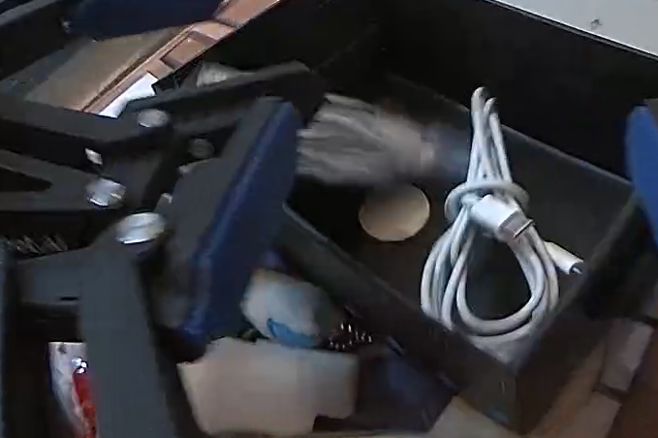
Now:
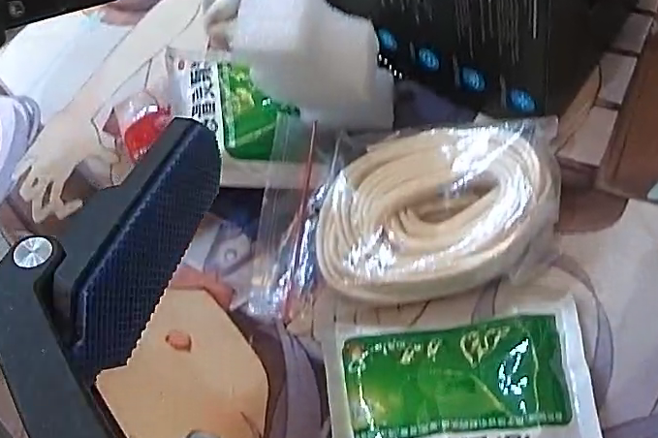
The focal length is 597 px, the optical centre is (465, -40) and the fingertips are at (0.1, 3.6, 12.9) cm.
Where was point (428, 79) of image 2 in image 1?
[400, 354]
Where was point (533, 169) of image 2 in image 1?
out of view
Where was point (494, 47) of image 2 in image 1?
[465, 373]
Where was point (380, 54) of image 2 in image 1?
[343, 326]
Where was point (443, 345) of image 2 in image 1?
out of view
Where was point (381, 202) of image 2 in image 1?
out of view
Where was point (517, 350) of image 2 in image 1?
out of view
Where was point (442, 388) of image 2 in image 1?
out of view
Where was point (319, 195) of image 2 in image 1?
out of view
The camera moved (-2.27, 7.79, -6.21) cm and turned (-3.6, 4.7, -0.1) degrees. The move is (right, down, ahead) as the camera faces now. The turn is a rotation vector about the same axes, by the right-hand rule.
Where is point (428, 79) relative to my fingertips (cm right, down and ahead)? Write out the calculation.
Same point in image 1: (400, 354)
Lens distortion: too large to triangulate
Depth by eye ≈ 24.3 cm
Right of the camera = (x - centre x) * depth / focal length = (428 - 465) * 24.3 / 597 = -1.5 cm
Down from the camera = (y - centre y) * depth / focal length = (79 - (-40)) * 24.3 / 597 = 4.8 cm
Offset = (right, down, depth) - fingertips = (-1.5, 4.8, 24.3) - (0.1, 3.6, 12.9) = (-1.6, 1.2, 11.4) cm
Would the fingertips close on that exact spot? no
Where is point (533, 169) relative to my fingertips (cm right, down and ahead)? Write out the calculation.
Same point in image 1: out of view, so can't triangulate
Depth by eye ≈ 18.5 cm
Right of the camera ≈ 2.2 cm
Down from the camera ≈ 6.8 cm
Offset = (right, down, depth) - fingertips = (2.2, 6.8, 18.5) - (0.1, 3.6, 12.9) = (2.1, 3.2, 5.6) cm
Would the fingertips close on that exact spot? no
